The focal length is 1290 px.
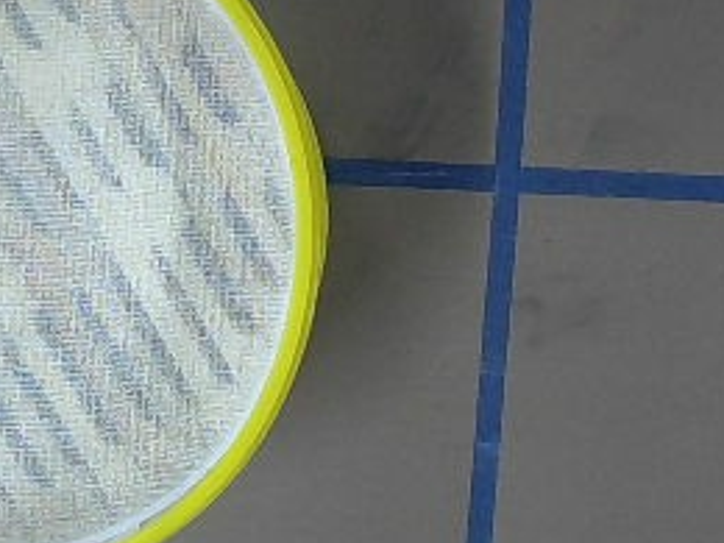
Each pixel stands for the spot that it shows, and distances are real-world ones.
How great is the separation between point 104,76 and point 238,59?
1.66 inches

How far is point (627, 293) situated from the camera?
1.616 feet

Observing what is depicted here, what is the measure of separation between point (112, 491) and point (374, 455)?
0.12 meters

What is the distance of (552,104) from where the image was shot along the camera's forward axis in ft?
1.59

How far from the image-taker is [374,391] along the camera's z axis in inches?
19.46

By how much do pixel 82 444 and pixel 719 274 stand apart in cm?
24.6

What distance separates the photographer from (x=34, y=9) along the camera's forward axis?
0.39 m

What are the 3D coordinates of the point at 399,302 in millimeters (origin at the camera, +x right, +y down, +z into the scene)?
(14, 12, 491)

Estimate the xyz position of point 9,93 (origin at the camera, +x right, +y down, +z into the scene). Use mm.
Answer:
(-109, -55, 395)

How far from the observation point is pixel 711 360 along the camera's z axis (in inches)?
19.53

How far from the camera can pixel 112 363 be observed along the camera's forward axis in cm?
40.5

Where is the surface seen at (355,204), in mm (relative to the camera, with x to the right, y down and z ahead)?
(-3, -25, 487)

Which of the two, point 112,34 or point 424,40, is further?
point 424,40

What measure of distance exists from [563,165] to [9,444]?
225 mm

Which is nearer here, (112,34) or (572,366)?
(112,34)

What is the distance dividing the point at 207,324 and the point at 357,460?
12.0 cm

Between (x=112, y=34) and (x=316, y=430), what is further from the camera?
(x=316, y=430)

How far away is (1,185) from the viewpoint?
1.309 feet

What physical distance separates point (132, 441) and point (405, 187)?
14.7 centimetres

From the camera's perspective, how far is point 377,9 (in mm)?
480

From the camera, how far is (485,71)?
0.48 metres
